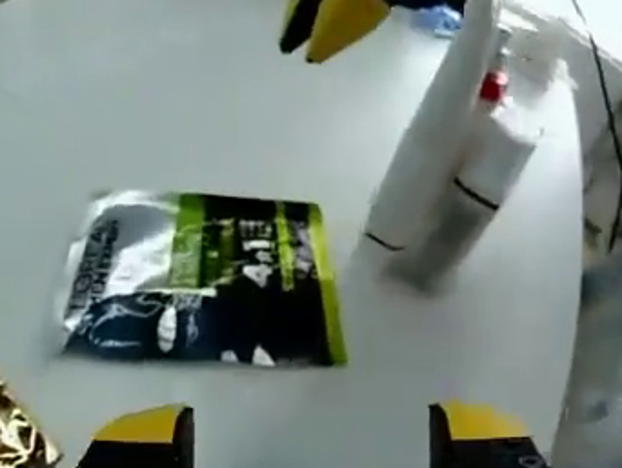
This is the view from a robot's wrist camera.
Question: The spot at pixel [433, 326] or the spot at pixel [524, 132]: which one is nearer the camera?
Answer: the spot at pixel [524, 132]

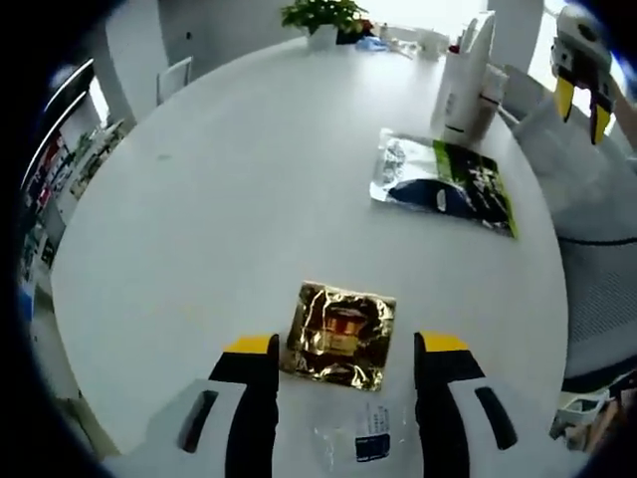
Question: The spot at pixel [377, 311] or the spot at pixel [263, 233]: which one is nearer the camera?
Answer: the spot at pixel [377, 311]

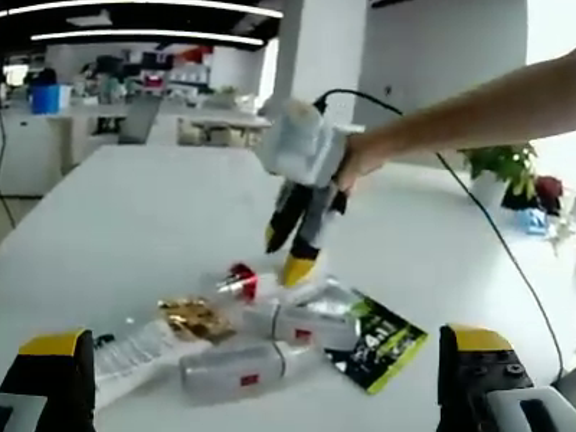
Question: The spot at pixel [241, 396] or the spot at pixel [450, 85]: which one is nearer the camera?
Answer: the spot at pixel [241, 396]

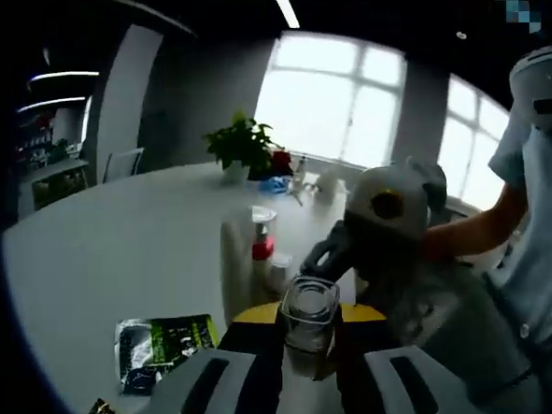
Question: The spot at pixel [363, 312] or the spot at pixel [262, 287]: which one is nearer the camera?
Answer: the spot at pixel [363, 312]

